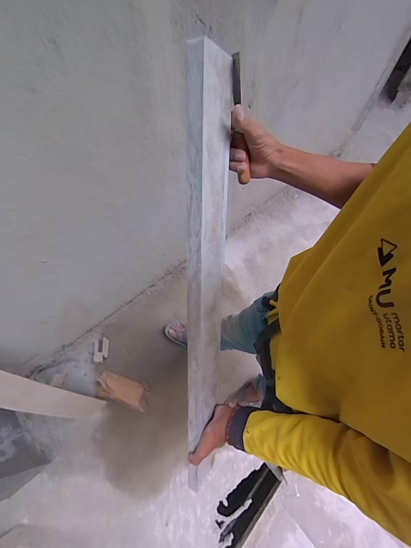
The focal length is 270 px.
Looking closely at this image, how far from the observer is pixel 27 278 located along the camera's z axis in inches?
31.46

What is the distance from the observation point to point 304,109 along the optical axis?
1315 mm

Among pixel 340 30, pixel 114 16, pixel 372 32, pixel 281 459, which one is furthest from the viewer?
pixel 372 32

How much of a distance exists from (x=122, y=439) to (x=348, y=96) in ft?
6.706

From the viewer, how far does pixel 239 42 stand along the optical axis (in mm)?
800

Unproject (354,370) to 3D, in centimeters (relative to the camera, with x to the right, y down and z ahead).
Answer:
(17.0, 11.0, 30.9)

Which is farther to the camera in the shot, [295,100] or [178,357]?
[178,357]

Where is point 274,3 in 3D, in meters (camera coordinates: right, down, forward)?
(0.201, -0.787, 0.788)

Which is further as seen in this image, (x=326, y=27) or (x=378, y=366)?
(x=326, y=27)

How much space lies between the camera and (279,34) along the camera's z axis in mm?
872

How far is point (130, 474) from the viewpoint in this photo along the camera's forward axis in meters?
1.039

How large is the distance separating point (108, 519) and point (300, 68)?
1.903 m

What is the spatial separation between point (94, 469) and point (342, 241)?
1.320 m

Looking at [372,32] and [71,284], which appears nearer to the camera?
[71,284]

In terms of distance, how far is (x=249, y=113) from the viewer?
1028mm

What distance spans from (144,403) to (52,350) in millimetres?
460

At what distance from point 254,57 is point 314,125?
2.579ft

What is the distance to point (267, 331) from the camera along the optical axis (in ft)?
1.831

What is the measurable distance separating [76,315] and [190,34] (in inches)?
39.97

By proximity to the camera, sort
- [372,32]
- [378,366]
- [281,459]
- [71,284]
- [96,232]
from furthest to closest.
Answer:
[372,32] > [71,284] > [96,232] > [281,459] > [378,366]

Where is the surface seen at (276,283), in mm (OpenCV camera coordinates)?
(407, 53, 1562)

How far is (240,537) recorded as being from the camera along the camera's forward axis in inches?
41.96

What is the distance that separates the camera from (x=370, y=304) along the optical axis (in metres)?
0.273
